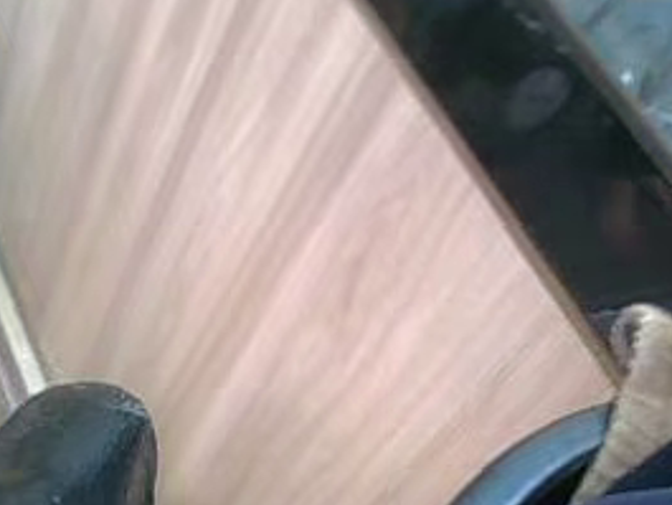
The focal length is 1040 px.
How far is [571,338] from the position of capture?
1.707 ft

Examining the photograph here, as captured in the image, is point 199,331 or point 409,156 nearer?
point 409,156

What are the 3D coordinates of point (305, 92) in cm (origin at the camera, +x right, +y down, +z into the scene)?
(-2.0, -10.5, 70.1)

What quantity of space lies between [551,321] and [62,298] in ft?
2.014

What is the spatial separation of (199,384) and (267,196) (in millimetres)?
186

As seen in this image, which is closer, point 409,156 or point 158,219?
point 409,156

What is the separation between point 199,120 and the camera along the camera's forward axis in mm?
807

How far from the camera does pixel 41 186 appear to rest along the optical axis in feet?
3.365

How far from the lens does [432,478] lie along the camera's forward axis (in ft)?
2.014

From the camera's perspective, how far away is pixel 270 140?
73.6cm

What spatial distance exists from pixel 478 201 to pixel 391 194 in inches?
2.89

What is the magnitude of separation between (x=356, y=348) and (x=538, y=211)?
0.591 feet

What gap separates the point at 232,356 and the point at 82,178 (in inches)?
10.55

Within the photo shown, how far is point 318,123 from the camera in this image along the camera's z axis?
689 mm

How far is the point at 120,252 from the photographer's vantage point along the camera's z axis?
36.21 inches

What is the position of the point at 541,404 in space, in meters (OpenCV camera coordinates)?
(0.109, 0.081, 0.536)

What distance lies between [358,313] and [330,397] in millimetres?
71

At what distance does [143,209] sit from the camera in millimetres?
883

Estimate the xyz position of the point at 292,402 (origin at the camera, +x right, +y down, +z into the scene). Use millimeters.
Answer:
(-31, 108, 735)

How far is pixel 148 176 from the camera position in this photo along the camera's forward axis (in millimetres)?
872
